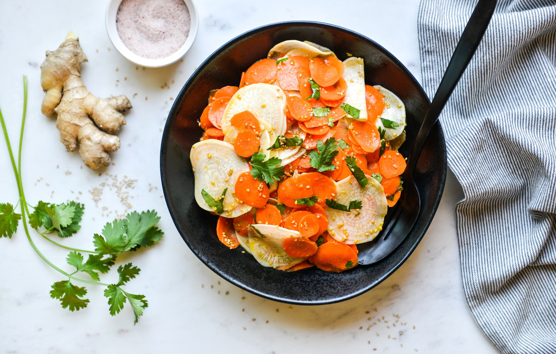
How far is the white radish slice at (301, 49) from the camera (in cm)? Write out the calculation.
Edges: (267, 56), (335, 55)
Real size ≈ 5.9 cm
Apparent size = sqrt((335 - 267)^2 + (56 - 55)^2) = 68 px
Focal length ≈ 880 px
Depth = focal length * real size / apparent size = 880 * 5.9 / 68 = 76.4 cm
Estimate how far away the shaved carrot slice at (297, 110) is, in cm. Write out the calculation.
Edges: (288, 108), (312, 108)
Real size ≈ 2.0 cm
Apparent size = 312 - 288 = 24 px
Depth = focal length * real size / apparent size = 880 * 2.0 / 24 = 73.3 cm
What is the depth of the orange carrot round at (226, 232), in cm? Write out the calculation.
Edges: (222, 216), (231, 248)
Real size ≈ 2.9 cm
Apparent size = sqrt((231 - 222)^2 + (248 - 216)^2) = 33 px
Depth = focal length * real size / apparent size = 880 * 2.9 / 33 = 77.3 cm
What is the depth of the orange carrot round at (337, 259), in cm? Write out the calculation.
Edges: (311, 256), (357, 261)
Real size ≈ 3.9 cm
Apparent size = sqrt((357 - 311)^2 + (261 - 256)^2) = 46 px
Depth = focal length * real size / apparent size = 880 * 3.9 / 46 = 74.6 cm
